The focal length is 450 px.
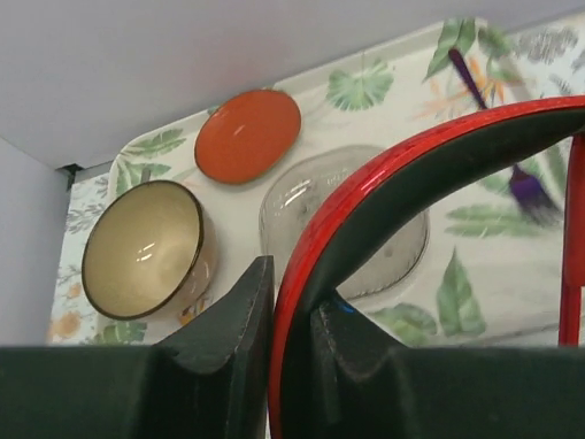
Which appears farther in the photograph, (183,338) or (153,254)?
(153,254)

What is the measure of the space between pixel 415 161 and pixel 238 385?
0.07 meters

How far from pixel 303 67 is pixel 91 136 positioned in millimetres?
280

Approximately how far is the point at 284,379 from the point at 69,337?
443 mm

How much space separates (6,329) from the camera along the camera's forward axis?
47.9cm

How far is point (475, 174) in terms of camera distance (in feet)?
0.36

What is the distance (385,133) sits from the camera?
0.43m

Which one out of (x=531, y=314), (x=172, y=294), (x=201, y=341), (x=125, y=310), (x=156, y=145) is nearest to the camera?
(x=201, y=341)

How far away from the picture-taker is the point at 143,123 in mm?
548

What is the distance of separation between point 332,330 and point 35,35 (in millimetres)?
470

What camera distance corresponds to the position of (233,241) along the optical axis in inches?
17.25

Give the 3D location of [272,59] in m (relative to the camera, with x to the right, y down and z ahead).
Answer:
(-0.021, -0.171, 0.478)

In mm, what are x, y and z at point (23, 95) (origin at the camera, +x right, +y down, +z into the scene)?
(-297, -137, 492)

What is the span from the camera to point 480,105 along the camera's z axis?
1.342ft

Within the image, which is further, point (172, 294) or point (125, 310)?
point (125, 310)

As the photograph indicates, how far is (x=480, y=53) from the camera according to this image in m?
0.44

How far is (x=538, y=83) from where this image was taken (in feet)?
1.33

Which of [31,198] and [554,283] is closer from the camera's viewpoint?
[554,283]

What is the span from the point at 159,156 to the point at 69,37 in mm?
156

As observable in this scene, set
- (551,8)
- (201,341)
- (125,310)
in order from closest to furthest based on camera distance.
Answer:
(201,341) < (125,310) < (551,8)

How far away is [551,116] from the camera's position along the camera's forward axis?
10.8 centimetres

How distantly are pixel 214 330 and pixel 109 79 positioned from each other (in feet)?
1.54

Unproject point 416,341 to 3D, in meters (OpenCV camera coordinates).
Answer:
(0.095, 0.093, 0.344)
